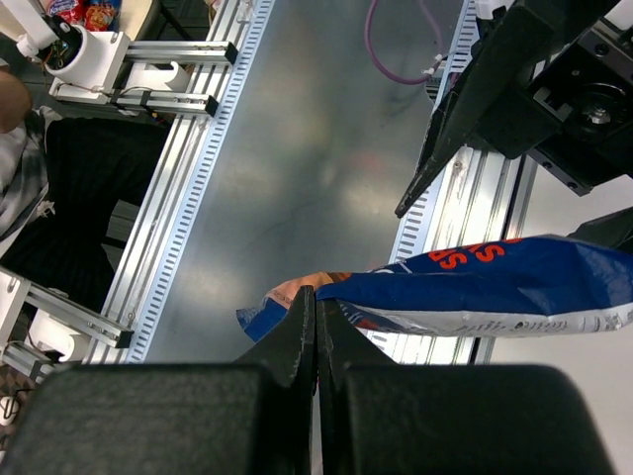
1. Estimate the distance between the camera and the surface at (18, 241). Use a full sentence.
In camera coordinates, the surface at (18, 241) has a depth of 857 mm.
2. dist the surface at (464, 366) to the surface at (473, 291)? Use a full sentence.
The distance from the surface at (464, 366) to the surface at (473, 291) is 124 mm.
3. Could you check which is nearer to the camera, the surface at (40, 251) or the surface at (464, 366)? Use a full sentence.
Of the two, the surface at (40, 251) and the surface at (464, 366), the one nearest the camera is the surface at (464, 366).
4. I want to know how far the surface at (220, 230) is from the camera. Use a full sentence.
From the lens, the surface at (220, 230) is about 634 mm away.
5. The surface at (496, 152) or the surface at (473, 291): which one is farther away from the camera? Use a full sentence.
Out of the surface at (496, 152) and the surface at (473, 291), the one further from the camera is the surface at (496, 152).
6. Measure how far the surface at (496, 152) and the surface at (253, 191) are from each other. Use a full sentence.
The surface at (496, 152) and the surface at (253, 191) are 363 mm apart.
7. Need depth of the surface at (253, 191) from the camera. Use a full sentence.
The surface at (253, 191) appears at a camera distance of 629 mm.
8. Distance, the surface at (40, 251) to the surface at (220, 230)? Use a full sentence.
The surface at (40, 251) and the surface at (220, 230) are 513 mm apart.
